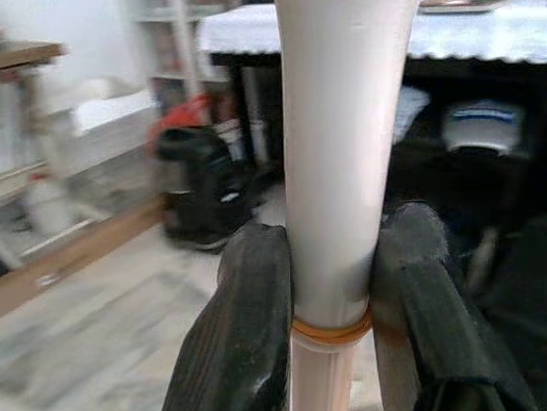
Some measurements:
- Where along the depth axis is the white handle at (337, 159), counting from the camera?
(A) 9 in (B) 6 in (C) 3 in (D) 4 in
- C
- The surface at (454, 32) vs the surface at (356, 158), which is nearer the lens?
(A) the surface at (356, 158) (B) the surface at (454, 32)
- A
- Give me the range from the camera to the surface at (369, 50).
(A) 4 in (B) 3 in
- B
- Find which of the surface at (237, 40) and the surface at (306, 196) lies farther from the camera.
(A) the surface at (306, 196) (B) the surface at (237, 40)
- B
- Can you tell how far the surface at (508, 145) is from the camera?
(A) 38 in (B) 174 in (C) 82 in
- A
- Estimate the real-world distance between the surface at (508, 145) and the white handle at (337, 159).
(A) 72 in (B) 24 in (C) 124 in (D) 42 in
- D
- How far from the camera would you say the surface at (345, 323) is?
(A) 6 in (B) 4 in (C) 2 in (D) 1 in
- B
